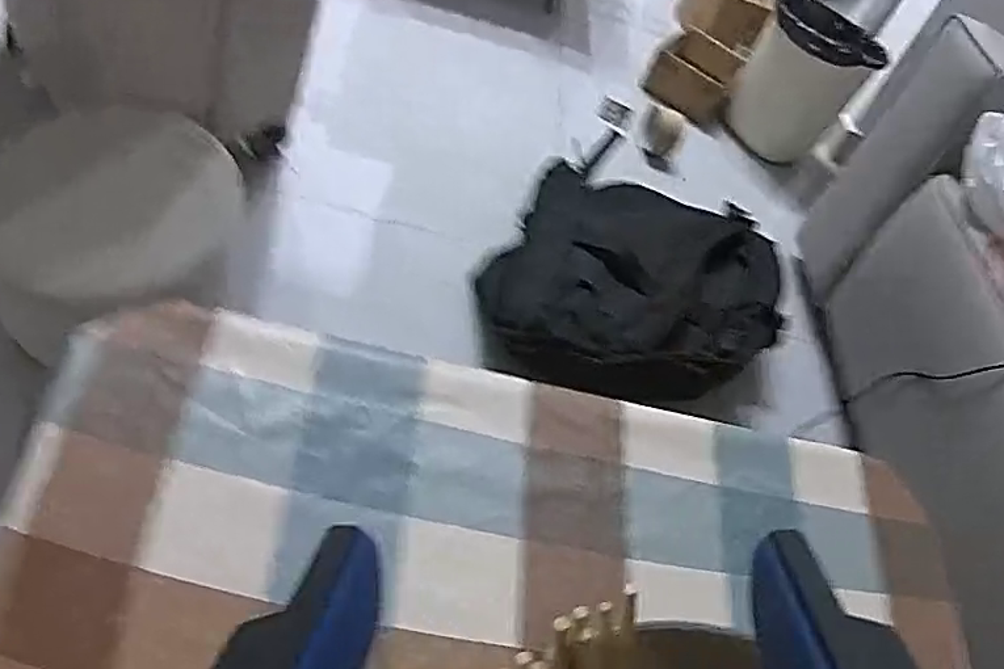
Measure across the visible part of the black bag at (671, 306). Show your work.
True span ≈ 37.7 cm
Edge pixels: (500, 246), (776, 344)
Span in pixels = √((776 − 500)² + (344 − 246)²) = 293 px
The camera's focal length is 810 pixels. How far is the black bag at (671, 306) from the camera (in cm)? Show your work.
Distance = focal length × true span / span in pixels = 810 × 37.7 / 293 = 104.2 cm
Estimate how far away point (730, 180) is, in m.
1.435
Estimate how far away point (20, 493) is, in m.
0.334
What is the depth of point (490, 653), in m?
0.384
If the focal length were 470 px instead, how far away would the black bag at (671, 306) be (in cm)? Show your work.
Distance = focal length × true span / span in pixels = 470 × 37.7 / 293 = 60.5 cm
